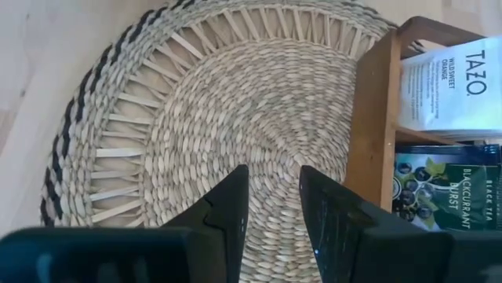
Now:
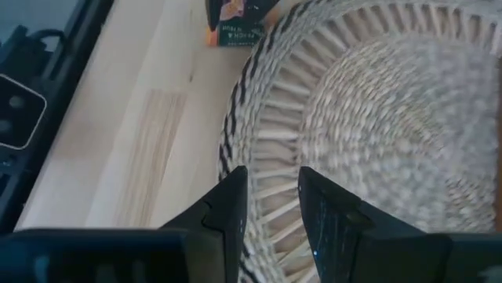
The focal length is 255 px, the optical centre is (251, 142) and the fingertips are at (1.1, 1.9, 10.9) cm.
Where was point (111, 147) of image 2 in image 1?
out of view
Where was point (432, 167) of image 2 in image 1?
[284, 174]
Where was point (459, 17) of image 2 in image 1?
[323, 22]
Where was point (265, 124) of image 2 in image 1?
[106, 141]
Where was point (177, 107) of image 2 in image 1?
[4, 126]
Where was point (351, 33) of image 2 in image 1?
[209, 40]
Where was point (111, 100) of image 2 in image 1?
out of view
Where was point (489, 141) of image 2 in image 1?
[341, 145]
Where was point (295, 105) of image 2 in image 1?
[143, 118]
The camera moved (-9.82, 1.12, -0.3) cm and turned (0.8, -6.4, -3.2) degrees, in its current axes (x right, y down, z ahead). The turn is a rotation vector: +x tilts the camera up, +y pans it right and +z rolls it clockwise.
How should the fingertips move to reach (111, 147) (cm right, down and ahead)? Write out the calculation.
Match in image 1: out of view, so can't triangulate
Estimated depth: about 19.3 cm
Right of the camera = (x - centre x) * depth / focal length = (111 - 251) * 19.3 / 255 = -10.6 cm
Down from the camera = (y - centre y) * depth / focal length = (147 - 142) * 19.3 / 255 = 0.4 cm
From the fingertips = (right, down, depth) - fingertips = (-10.6, 0.4, 19.3) - (1.1, 1.9, 10.9) = (-11.7, -1.5, 8.4) cm
Is that point where the fingertips would close? no
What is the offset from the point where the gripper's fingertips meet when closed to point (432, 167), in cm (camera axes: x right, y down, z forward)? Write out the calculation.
Match in image 1: (284, 174)
Lens distortion: small
Without the rotation = (284, 174) rotated by (-0.8, 6.4, 3.2) degrees = (312, 181)
Disparity in x = 312 - 432 = -120 px
Pixels from centre = 312 - 251 = 61 px
Depth = (focal length * move right - pixels from centre * move ahead) / disparity = (255 * (-9.82) - 61 * (-0.3)) / (-120) = (-2504.1 - (-18.3)) / (-120) = -2485.8 / (-120) = 20.7 cm
Right of the camera: about 14.9 cm
Down from the camera: about 2.0 cm
From the fingertips = (right, down, depth) - fingertips = (14.9, 2.0, 20.7) - (1.1, 1.9, 10.9) = (13.8, 0.1, 9.8) cm
Is that point where the fingertips would close? no
